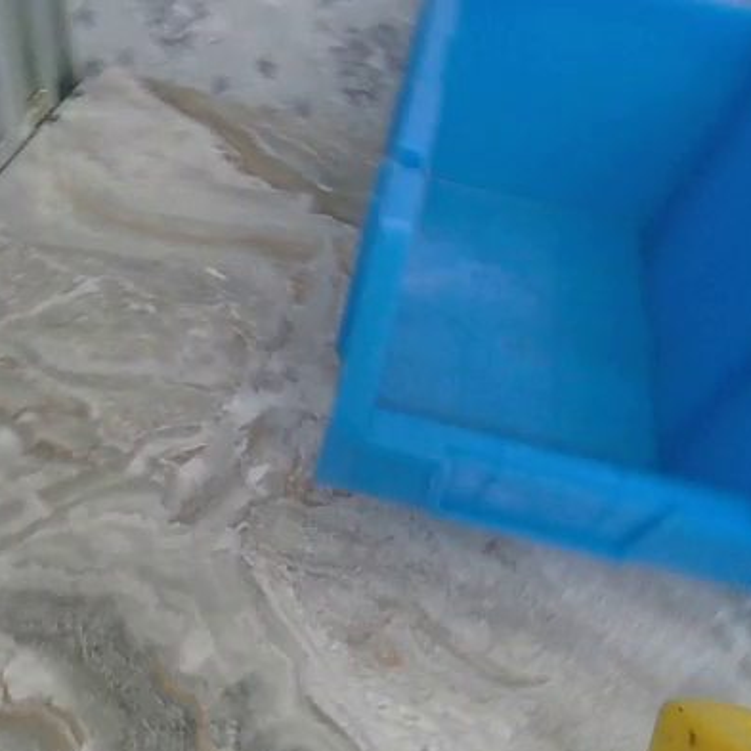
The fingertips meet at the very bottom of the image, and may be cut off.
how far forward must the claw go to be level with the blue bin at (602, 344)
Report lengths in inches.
Around 10.5 inches to go.
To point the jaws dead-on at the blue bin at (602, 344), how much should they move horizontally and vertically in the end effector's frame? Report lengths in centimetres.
It's 15.1 centimetres to the right and 2.9 centimetres down.
